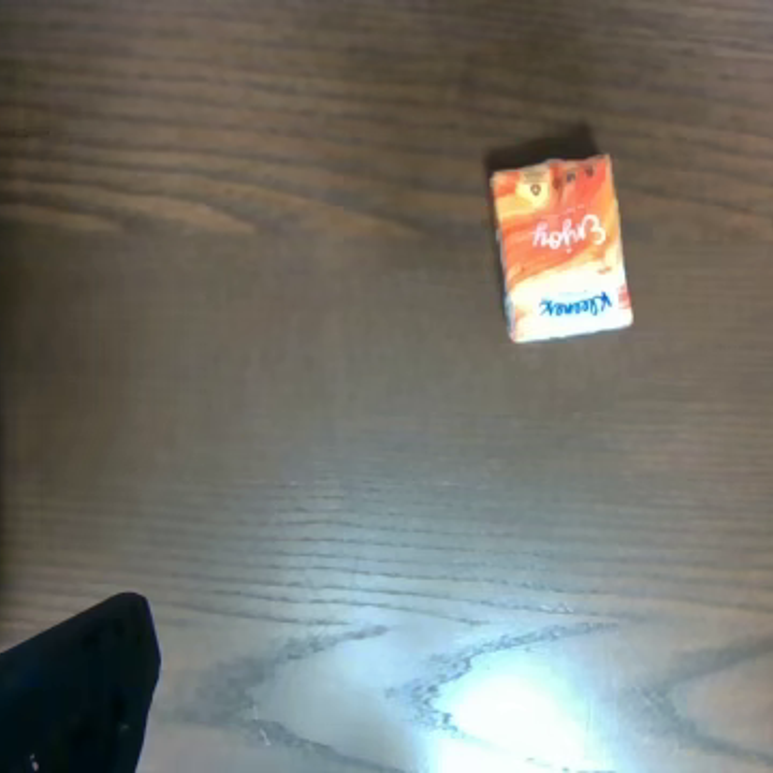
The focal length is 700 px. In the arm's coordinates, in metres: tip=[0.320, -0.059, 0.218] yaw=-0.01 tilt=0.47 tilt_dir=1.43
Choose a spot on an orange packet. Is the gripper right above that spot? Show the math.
Orange packet: pixel (555, 194)
Where the gripper would land: (449, 465)
Error right in the picture ≈ 0.042 m
Error up in the picture ≈ 0.117 m
Picture right, in the arm's axes = (cos(yaw), sin(yaw)) = (cos(-0.01), sin(-0.01)) = (1.000, -0.010)
Picture up, in the arm's axes = (-sin(yaw), cos(yaw)) = (0.010, 1.000)
Move = error right × picture right + error up × picture up = 0.042 × (1.000, -0.010) + 0.117 × (0.010, 1.000) = (0.043, 0.117) m
Target = tip + move = (0.320, -0.059) + (0.043, 0.117) = (0.363, 0.058) m
Distance to move = √(0.043² + 0.117²) = 0.125 m
Lined up (within 0.02 m)? 0.125 ≥ 0.02, so no
